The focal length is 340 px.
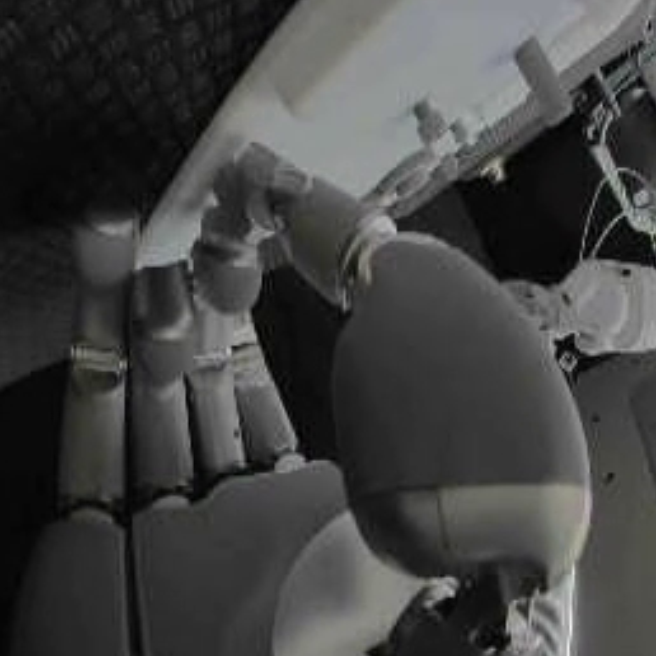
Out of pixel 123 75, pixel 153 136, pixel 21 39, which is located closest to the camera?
pixel 21 39

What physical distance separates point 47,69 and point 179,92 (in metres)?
0.037

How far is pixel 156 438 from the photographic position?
87 mm

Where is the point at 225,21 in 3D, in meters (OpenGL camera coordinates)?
(-0.024, 0.058, -0.065)

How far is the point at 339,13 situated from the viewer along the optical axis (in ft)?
0.224

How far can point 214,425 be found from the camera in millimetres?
104

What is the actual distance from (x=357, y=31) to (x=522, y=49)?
0.392ft

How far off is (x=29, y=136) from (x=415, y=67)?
0.115 metres

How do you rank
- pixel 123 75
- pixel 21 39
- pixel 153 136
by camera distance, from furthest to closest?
pixel 153 136 → pixel 123 75 → pixel 21 39

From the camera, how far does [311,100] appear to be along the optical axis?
0.084 m

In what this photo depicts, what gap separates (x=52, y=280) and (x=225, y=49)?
108 mm

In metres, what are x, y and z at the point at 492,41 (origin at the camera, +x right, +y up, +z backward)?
(0.069, 0.090, -0.110)

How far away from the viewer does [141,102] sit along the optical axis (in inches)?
2.81

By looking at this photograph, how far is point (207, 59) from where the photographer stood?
7.3 centimetres

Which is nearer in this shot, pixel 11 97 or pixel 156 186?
pixel 11 97

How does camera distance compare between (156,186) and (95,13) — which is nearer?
(95,13)

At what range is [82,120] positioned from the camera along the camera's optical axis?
6.3 centimetres

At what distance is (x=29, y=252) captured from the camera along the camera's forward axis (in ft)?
0.292

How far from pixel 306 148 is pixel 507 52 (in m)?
0.107

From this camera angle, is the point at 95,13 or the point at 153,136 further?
the point at 153,136

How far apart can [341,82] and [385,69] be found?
0.017 metres

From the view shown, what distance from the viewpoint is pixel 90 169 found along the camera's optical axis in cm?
7.9

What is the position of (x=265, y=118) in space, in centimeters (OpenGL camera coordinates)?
(-2.0, 5.5, -10.3)
